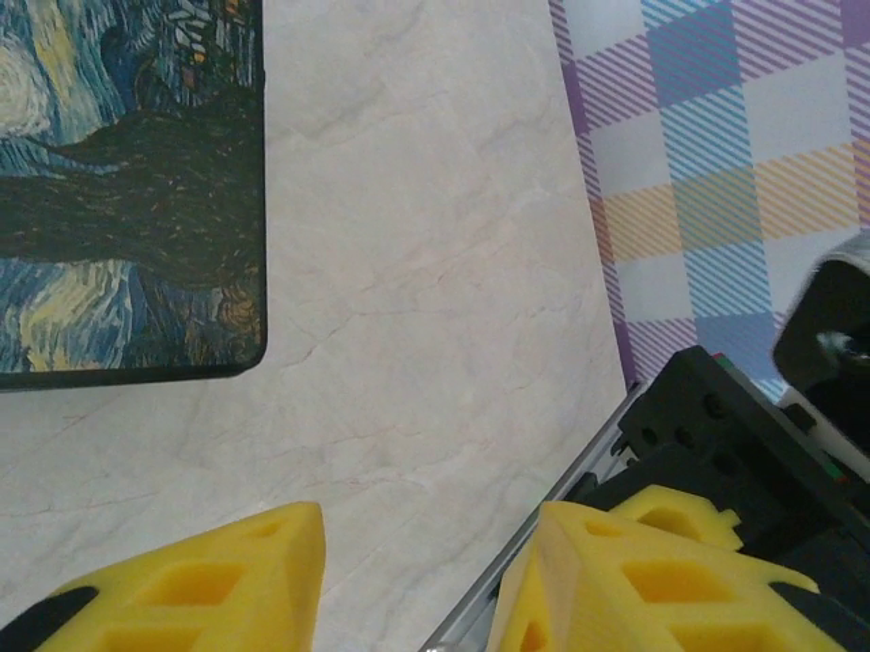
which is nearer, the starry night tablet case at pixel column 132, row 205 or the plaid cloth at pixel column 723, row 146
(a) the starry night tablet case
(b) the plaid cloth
(a) the starry night tablet case

